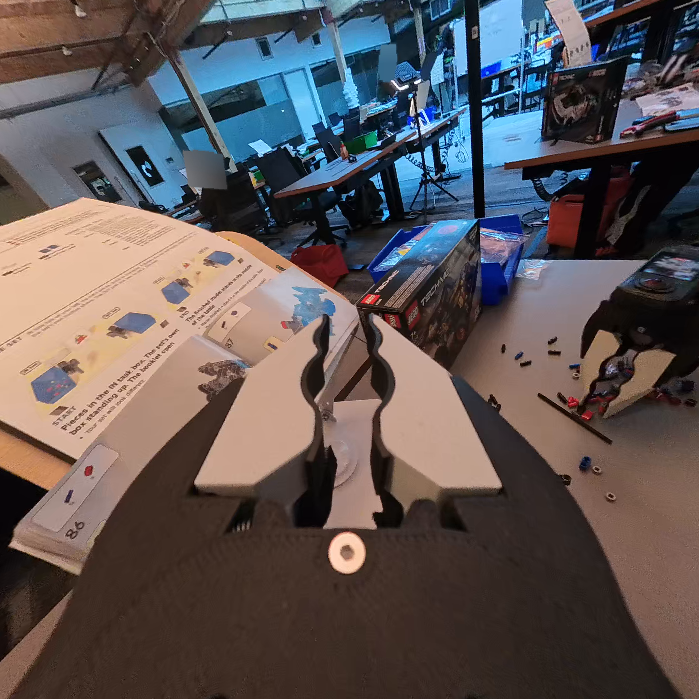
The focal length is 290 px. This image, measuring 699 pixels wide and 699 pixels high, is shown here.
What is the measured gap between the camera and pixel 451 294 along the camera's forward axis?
1.463 ft

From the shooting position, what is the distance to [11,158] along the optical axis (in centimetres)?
494.8

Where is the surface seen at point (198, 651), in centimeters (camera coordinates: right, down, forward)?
(-2.0, 4.1, 3.9)

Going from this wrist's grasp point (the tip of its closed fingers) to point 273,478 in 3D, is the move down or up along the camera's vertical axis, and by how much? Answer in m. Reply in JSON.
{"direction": "down", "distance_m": 0.044}

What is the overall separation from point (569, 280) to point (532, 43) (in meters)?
5.786

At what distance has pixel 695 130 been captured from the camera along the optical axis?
1.025 m

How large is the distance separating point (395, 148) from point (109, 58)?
5.938 meters

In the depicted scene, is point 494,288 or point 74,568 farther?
point 494,288

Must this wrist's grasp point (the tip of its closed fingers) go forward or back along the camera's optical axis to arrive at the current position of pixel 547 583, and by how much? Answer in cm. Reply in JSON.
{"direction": "back", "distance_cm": 10.3}

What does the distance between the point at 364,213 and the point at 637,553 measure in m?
3.392

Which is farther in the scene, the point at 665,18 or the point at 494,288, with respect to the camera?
the point at 665,18

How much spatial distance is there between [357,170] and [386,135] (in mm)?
1005

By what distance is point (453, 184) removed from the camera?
362.6 centimetres

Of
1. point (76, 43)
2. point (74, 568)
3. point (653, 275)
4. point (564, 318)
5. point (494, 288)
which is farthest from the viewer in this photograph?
point (76, 43)

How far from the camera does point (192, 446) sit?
72mm

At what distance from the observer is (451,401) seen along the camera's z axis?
85mm

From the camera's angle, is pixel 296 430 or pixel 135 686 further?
pixel 296 430

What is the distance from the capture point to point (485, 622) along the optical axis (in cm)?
4.2

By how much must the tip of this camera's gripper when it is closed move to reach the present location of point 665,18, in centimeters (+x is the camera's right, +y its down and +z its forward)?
(171.9, -178.9, 144.5)

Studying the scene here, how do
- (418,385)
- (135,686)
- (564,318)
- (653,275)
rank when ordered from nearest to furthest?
(135,686) < (418,385) < (653,275) < (564,318)

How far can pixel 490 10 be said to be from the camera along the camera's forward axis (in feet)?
12.939

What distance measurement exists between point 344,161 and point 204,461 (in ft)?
10.044

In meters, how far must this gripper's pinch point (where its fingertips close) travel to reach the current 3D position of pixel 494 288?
0.508

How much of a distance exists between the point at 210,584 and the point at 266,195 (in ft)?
15.623

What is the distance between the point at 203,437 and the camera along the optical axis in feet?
0.243

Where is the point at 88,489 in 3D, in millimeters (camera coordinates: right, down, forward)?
(-177, 95, 199)

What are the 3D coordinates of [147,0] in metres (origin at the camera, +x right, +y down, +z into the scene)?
(-2.901, -5.015, 4.215)
